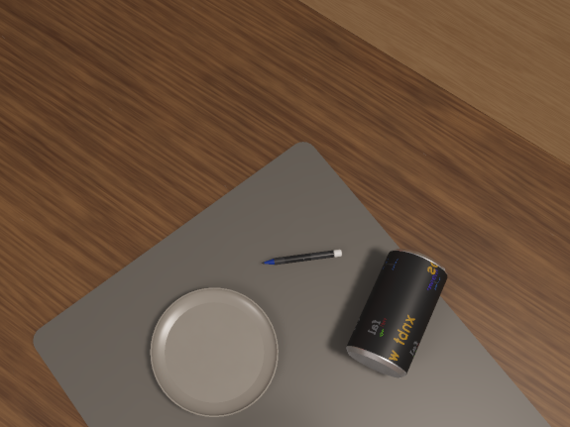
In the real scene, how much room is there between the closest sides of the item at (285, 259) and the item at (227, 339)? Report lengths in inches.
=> 1.7
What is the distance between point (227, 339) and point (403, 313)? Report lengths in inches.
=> 7.4
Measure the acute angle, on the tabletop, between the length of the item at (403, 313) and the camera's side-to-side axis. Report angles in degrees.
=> 65
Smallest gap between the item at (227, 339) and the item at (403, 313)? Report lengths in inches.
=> 2.8
